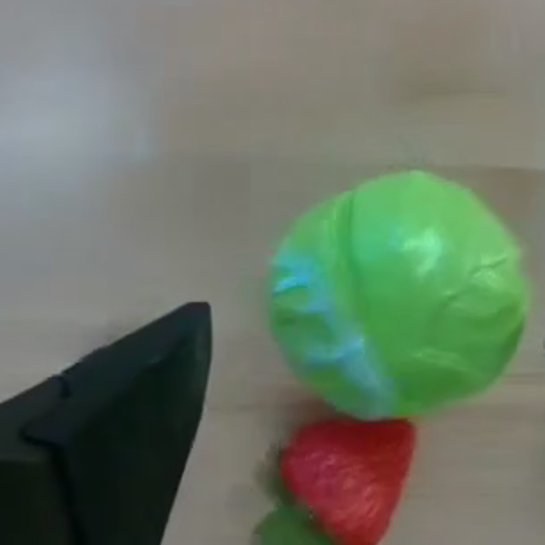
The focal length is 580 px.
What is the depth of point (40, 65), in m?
0.12
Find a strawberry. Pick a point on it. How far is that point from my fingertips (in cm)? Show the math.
Where the fingertips would meet: pixel (394, 333), depth ≈ 11.0 cm
Strawberry: pixel (345, 477), depth ≈ 13.4 cm
Ahead = object depth - fingertip depth = 13.4 - 11.0 = 2.4 cm
Right of the fingertips ≈ -0.9 cm
Down from the fingertips ≈ 3.8 cm
Distance = √(ahead² + right² + down²) = √(2.4² + (-0.9)² + 3.8²) = 4.6 cm
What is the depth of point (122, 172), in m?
0.13
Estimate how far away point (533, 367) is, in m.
0.15
